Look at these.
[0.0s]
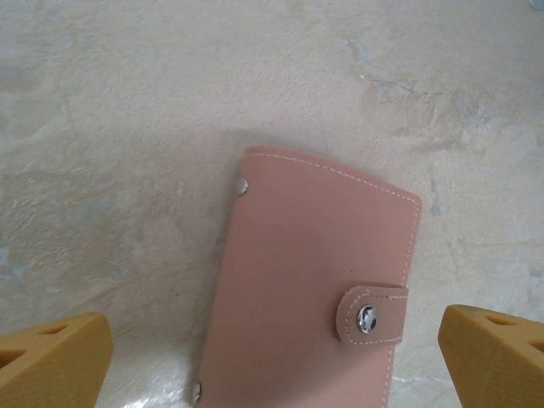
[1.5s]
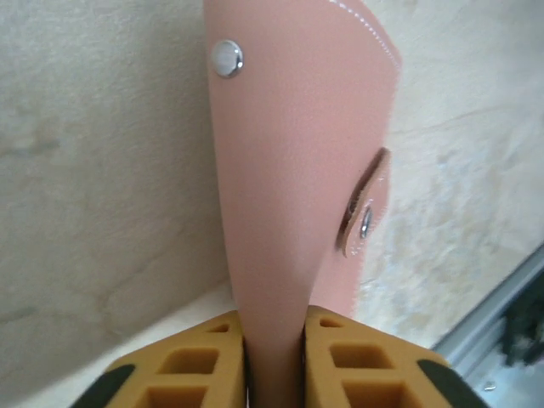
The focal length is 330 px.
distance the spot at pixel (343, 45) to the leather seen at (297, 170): 3 cm
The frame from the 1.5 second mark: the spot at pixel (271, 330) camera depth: 7 cm
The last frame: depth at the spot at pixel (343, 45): 7 cm
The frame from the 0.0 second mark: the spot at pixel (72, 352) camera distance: 8 cm
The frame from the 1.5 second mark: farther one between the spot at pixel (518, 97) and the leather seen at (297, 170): the spot at pixel (518, 97)
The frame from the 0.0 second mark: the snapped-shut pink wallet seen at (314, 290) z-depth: 12 cm
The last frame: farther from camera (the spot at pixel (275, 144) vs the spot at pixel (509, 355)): the spot at pixel (509, 355)
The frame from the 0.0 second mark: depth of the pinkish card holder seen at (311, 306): 12 cm
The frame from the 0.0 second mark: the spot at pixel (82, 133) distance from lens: 12 cm
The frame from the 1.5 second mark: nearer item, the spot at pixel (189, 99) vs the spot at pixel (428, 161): the spot at pixel (189, 99)
